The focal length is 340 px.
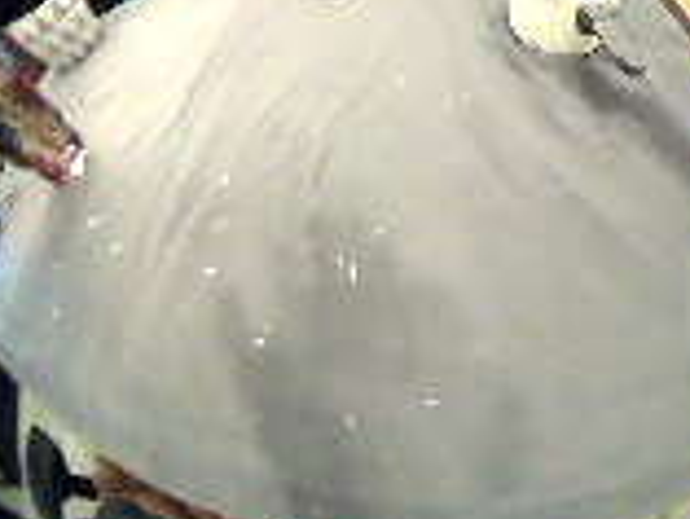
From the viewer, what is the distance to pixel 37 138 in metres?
0.287

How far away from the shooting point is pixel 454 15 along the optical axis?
0.962 ft

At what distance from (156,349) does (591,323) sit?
0.312 metres

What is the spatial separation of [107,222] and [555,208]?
410 mm

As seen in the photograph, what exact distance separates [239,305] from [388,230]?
4.91 inches

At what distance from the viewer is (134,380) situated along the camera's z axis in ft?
0.862

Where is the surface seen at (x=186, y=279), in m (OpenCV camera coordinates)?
(-0.129, 0.023, 0.279)

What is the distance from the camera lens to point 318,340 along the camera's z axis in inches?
9.57

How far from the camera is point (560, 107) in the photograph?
24.1 centimetres

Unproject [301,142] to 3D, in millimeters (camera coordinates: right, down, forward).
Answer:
(-40, -102, 292)

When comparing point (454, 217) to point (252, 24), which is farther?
point (252, 24)

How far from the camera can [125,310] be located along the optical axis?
0.928 ft

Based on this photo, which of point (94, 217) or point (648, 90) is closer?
point (648, 90)

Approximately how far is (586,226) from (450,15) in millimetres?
264

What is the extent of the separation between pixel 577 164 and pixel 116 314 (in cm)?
40.4

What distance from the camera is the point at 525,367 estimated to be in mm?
208

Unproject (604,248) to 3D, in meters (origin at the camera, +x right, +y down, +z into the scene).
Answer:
(0.179, 0.008, 0.209)

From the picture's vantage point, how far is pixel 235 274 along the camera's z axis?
0.888ft

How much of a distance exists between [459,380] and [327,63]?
12.18 inches

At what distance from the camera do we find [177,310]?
27.2 centimetres
